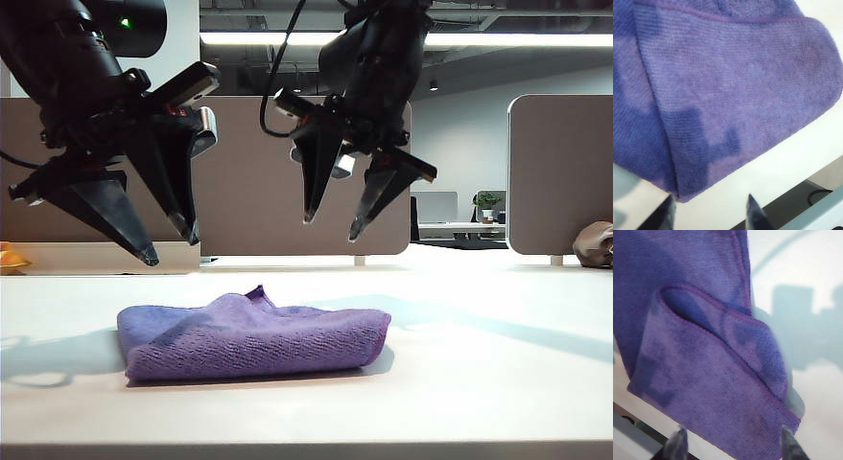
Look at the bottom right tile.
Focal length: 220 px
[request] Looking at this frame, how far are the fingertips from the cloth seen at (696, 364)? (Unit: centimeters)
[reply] 10.8 centimeters
